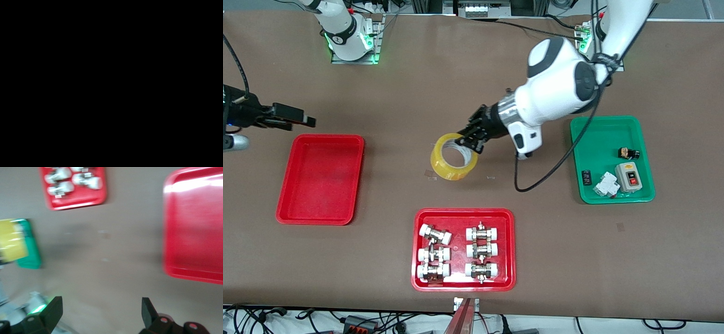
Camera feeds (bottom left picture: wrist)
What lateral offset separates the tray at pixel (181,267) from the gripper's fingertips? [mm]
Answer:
254 millimetres to the right
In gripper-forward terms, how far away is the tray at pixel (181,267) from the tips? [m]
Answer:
0.299 metres
